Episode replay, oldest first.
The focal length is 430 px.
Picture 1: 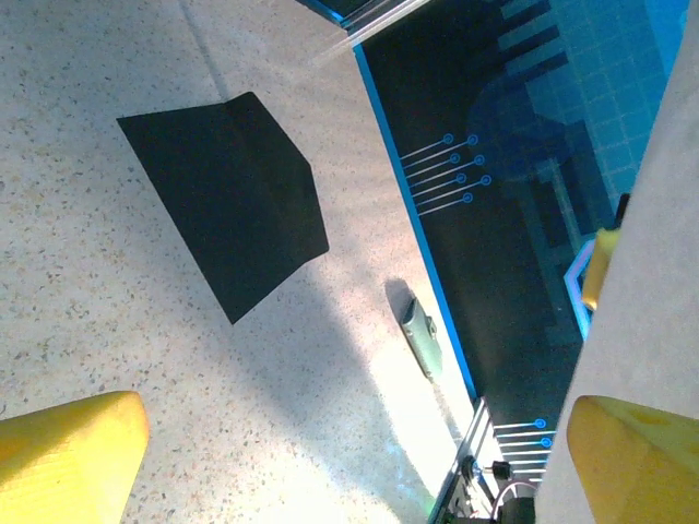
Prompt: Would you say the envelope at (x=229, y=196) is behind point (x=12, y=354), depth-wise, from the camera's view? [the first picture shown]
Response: Yes

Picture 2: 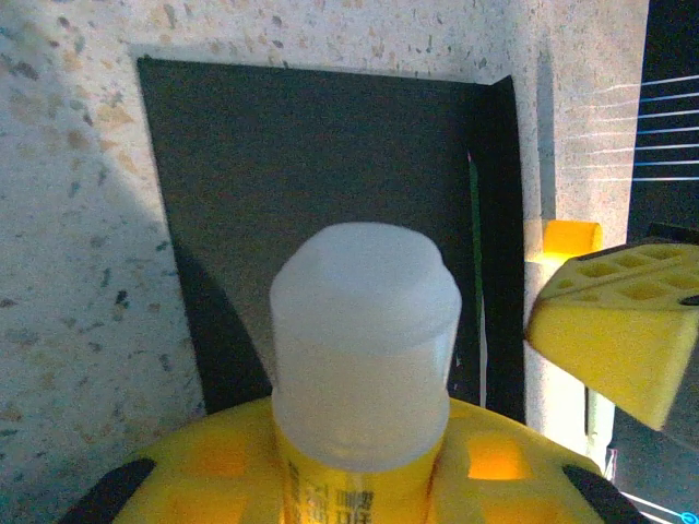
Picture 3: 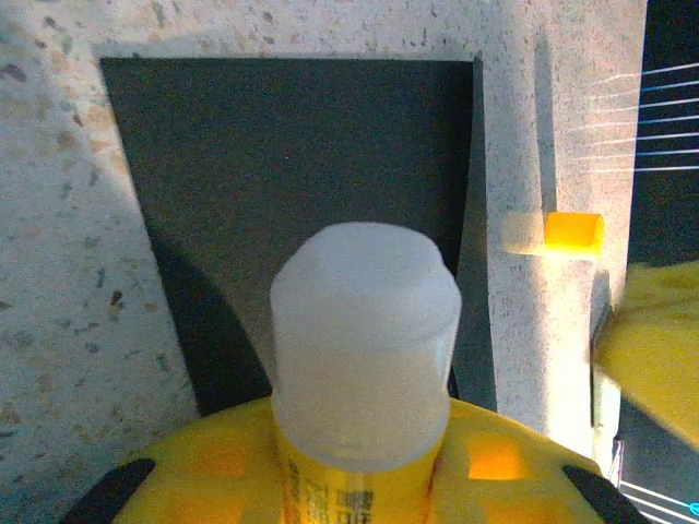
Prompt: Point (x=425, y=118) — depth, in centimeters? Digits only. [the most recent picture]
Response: 13.0

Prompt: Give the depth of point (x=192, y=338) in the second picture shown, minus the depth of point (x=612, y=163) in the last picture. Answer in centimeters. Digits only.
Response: -28.5

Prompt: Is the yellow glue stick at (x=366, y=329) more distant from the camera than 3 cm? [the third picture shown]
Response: Yes

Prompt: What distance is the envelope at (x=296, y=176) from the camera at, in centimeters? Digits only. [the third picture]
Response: 9.4

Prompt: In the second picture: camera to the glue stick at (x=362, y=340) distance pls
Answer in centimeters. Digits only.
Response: 4.5

